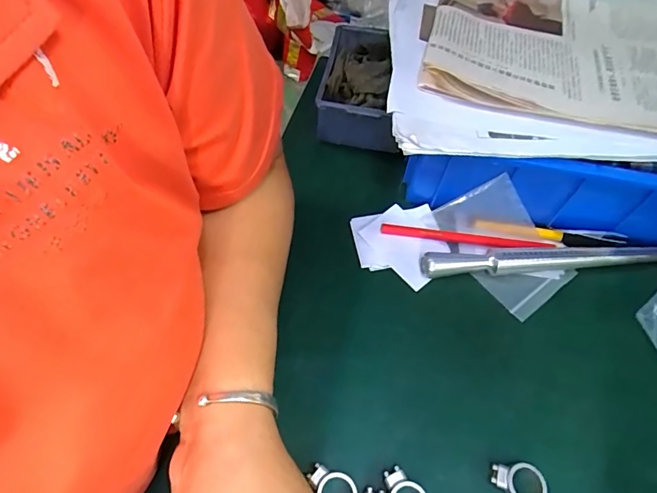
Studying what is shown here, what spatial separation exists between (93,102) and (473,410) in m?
0.30

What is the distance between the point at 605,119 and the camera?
33.7 cm

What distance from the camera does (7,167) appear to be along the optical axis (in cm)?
12.3

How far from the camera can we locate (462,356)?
0.33 meters

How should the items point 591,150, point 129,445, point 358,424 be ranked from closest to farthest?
1. point 129,445
2. point 358,424
3. point 591,150

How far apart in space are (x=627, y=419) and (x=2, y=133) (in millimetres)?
405

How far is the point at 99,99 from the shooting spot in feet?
0.47

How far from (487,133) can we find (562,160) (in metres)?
0.06

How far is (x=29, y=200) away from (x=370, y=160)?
0.36m

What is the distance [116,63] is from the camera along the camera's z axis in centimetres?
14.2

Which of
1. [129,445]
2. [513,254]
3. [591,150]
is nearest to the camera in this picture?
[129,445]

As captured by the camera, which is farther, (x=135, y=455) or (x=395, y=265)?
(x=395, y=265)

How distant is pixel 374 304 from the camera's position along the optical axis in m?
0.35

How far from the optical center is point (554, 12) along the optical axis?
1.379ft

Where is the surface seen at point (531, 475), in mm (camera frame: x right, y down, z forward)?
(133, 150, 274)

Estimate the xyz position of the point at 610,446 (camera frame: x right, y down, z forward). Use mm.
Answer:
(202, 144, 300)

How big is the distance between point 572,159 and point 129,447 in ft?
1.15

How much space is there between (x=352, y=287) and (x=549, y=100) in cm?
22.6

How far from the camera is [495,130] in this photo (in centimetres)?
33.9

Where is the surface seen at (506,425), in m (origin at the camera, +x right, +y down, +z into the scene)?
(0.127, 0.128, 0.299)

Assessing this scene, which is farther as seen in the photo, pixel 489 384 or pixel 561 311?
pixel 561 311

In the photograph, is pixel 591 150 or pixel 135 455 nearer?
pixel 135 455

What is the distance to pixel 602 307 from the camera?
360 millimetres
